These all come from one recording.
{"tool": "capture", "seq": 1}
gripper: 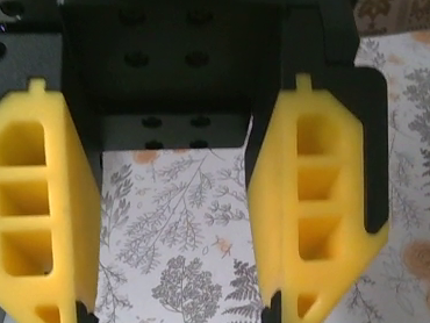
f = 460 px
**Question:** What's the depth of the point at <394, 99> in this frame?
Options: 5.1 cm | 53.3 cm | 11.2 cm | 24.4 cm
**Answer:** 53.3 cm

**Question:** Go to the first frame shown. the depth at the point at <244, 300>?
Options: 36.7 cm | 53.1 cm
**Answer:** 36.7 cm

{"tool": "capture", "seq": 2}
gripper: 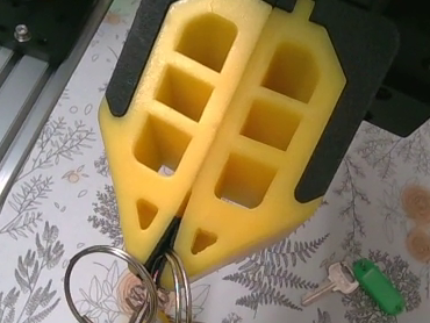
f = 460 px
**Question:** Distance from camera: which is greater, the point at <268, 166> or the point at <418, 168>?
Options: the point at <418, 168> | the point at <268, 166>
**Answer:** the point at <418, 168>

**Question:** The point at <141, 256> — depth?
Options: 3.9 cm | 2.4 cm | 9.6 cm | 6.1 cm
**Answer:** 9.6 cm

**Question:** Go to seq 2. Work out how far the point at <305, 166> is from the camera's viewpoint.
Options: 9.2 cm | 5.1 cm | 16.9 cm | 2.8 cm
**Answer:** 9.2 cm

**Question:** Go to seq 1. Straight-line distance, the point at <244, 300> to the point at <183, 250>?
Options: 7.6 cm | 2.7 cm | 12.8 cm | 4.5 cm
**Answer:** 7.6 cm

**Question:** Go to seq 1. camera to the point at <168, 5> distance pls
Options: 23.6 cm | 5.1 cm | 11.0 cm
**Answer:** 11.0 cm

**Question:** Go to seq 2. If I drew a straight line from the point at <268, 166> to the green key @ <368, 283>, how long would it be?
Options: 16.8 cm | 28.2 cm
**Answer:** 28.2 cm

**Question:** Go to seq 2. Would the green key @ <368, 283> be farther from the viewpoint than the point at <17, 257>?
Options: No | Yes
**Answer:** Yes

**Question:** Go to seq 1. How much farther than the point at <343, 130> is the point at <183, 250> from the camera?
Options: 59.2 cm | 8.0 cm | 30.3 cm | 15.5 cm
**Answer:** 30.3 cm

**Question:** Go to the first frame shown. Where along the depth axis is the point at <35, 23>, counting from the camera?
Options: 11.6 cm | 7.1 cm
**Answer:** 11.6 cm

